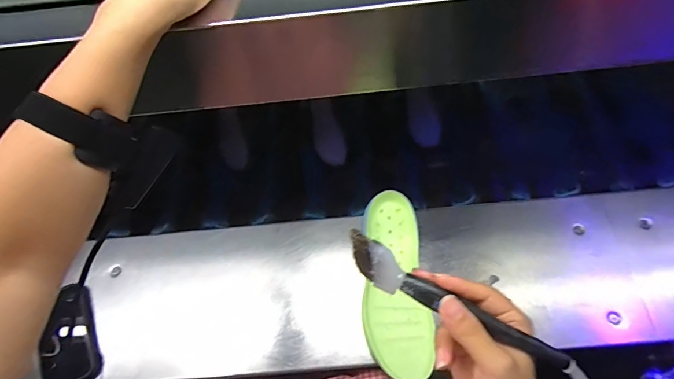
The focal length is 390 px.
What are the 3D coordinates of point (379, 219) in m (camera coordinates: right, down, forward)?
(0.070, 0.050, 0.645)

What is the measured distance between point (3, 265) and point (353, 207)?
59.1cm

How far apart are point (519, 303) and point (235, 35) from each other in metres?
0.648

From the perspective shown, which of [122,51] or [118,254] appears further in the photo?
[118,254]

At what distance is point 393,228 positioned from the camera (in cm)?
64.1

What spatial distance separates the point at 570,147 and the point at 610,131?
89 millimetres

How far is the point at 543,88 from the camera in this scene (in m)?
0.846

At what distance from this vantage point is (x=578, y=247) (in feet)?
2.096

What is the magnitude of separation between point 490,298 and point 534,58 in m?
0.669

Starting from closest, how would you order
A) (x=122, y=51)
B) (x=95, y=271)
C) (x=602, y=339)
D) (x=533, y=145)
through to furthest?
1. (x=122, y=51)
2. (x=602, y=339)
3. (x=95, y=271)
4. (x=533, y=145)

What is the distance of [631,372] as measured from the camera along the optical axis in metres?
0.707

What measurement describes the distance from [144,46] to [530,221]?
62.4cm

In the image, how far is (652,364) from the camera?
694 mm

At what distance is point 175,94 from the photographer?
2.220ft

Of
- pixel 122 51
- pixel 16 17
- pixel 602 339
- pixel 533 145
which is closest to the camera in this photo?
pixel 122 51

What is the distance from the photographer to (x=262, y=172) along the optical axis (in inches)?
30.66

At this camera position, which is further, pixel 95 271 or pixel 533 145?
pixel 533 145

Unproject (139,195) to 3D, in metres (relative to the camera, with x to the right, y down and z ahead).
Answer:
(-0.375, 0.011, 0.746)

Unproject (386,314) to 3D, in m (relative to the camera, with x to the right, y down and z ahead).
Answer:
(0.073, 0.185, 0.578)

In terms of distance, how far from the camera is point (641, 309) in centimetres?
58.8

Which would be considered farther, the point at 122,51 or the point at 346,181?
the point at 346,181

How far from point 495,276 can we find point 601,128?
478mm

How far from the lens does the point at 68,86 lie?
0.269m
